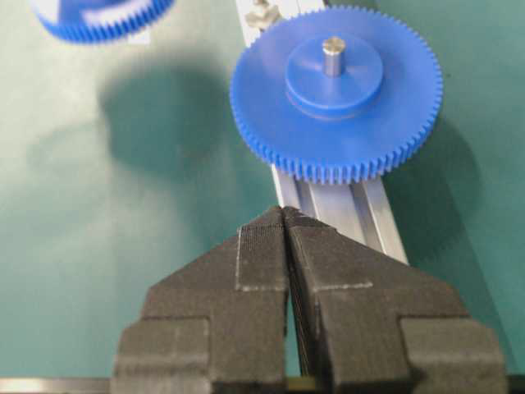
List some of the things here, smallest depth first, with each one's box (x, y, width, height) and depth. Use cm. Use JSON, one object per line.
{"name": "metal bolt", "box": [322, 36, 23, 41], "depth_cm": 27.8}
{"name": "blue plastic gear", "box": [230, 7, 213, 177], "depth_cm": 28.6}
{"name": "silver aluminum rail", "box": [236, 0, 172, 263], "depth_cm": 31.2}
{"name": "metal bolt", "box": [245, 0, 36, 30], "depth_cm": 36.6}

